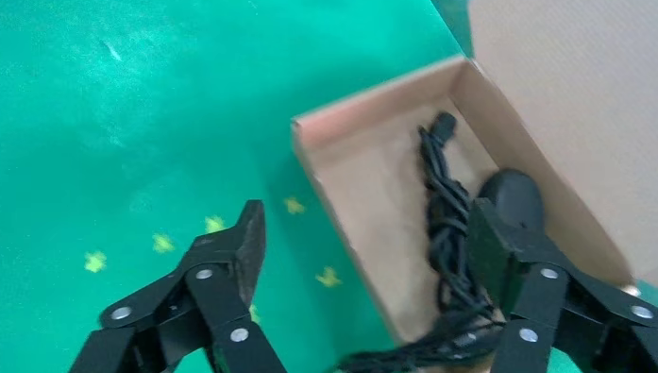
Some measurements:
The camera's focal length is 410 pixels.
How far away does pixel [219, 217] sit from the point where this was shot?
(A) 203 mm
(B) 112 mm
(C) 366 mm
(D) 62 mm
(C) 366 mm

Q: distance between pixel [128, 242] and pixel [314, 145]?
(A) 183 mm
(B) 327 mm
(A) 183 mm

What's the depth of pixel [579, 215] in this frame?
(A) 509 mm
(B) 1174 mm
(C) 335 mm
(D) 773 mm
(C) 335 mm

